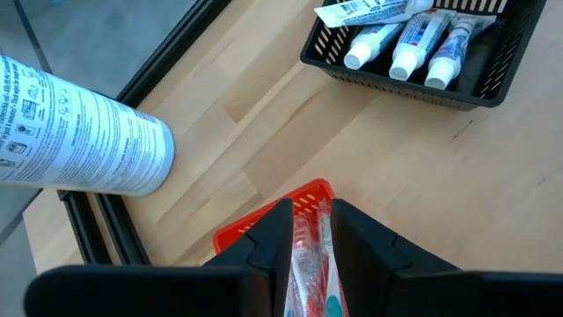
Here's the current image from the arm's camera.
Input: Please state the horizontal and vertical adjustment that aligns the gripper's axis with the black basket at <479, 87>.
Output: Right 0.150 meters and up 0.033 meters.
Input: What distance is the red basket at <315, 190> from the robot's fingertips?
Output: 0.114 meters.
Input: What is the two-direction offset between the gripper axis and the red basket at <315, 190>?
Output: Right 0.014 meters and down 0.042 meters.
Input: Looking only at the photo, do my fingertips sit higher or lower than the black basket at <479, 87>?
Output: Lower.
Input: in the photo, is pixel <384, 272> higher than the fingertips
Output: No.
